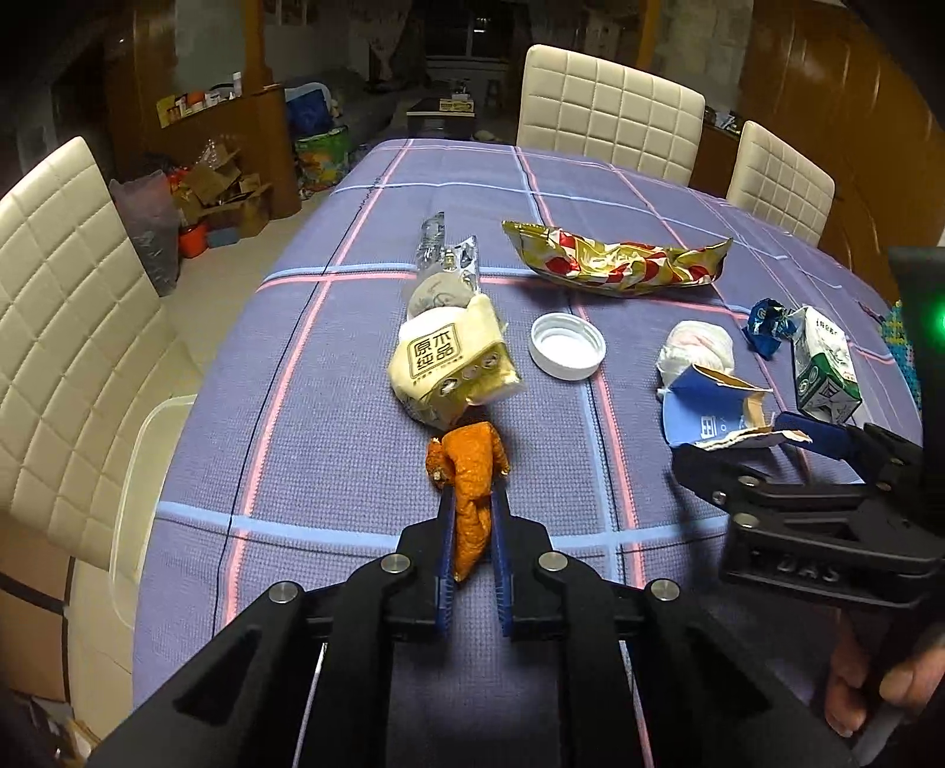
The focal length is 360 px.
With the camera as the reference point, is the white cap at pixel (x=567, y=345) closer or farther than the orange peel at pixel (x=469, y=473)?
Farther.

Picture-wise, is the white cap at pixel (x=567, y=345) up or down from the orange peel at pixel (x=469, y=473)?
Up.

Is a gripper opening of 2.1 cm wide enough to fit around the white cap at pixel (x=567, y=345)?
No.

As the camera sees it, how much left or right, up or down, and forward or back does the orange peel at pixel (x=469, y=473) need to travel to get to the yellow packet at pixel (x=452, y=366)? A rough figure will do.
1 cm left, 3 cm up, 3 cm forward.

